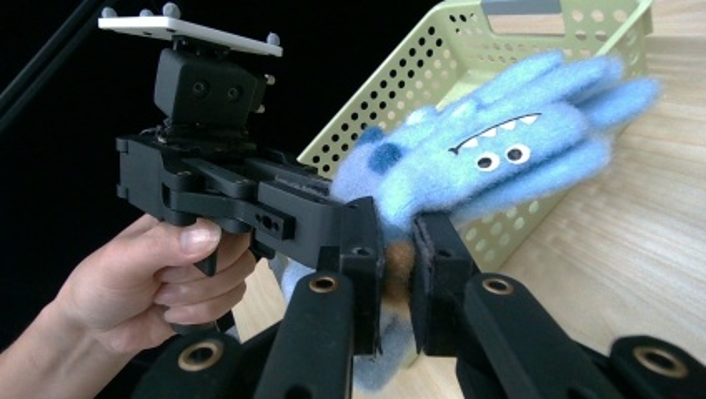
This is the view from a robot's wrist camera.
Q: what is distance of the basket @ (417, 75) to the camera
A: roughly 0.386 m
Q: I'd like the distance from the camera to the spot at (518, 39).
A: roughly 0.315 m
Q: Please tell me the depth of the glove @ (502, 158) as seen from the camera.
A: roughly 0.085 m
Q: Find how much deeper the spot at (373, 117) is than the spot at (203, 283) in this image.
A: roughly 0.195 m
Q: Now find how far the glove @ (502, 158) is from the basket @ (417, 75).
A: roughly 0.327 m
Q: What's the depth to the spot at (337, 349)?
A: roughly 0.046 m
